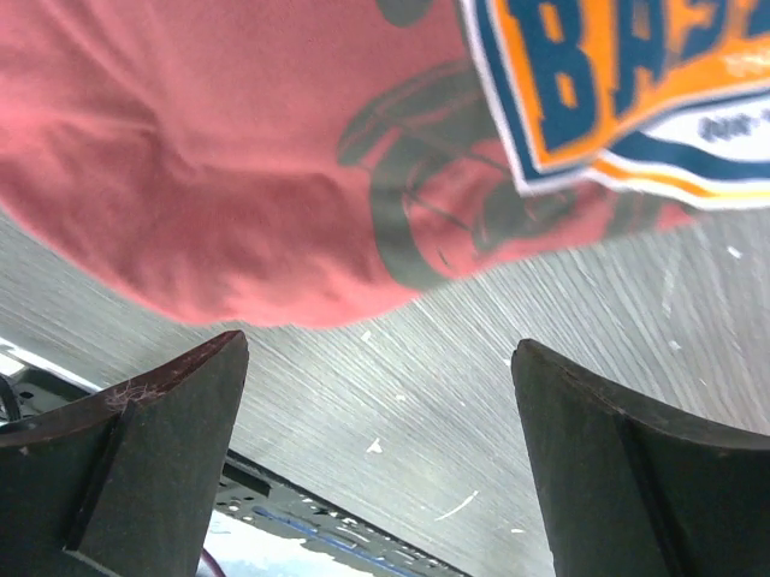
The gap between the jaw tips and the label at (x=643, y=95) is about 3.8 in.
The red shirt at (x=266, y=161) sits 2.5 in from the gripper's fingertips.
